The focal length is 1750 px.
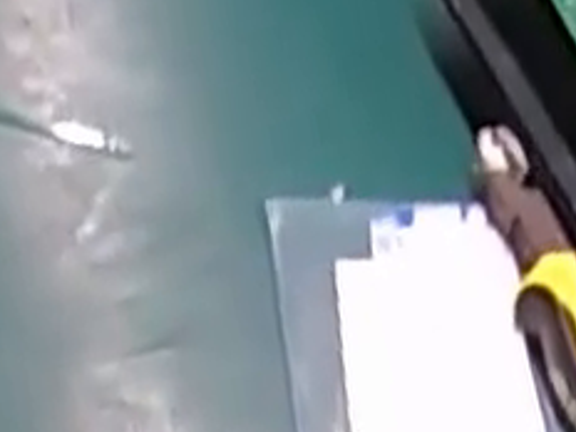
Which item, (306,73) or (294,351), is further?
(306,73)

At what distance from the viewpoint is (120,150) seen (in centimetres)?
54.7

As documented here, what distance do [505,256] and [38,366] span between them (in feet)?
0.46

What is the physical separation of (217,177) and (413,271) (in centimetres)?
6.8

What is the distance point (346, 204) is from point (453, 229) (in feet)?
0.11

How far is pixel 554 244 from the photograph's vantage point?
511 mm

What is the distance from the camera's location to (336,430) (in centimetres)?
46.5

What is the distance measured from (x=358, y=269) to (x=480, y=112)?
2.78 inches

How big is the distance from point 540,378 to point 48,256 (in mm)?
145

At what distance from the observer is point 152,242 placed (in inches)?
20.33

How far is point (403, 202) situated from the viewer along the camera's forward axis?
53.0 cm

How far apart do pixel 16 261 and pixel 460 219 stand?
0.435 feet

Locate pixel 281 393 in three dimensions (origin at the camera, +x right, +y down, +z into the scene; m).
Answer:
(-0.002, 0.048, 0.476)

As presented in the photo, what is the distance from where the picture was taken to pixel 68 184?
1.746 ft

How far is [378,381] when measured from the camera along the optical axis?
0.48m

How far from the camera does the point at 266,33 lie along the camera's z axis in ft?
1.94

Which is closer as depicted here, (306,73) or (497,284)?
(497,284)

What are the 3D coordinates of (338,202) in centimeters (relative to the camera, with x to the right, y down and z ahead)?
(1.5, -0.4, 52.9)

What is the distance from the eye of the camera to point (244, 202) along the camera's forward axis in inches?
20.62

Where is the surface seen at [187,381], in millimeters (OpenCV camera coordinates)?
(-27, 45, 482)
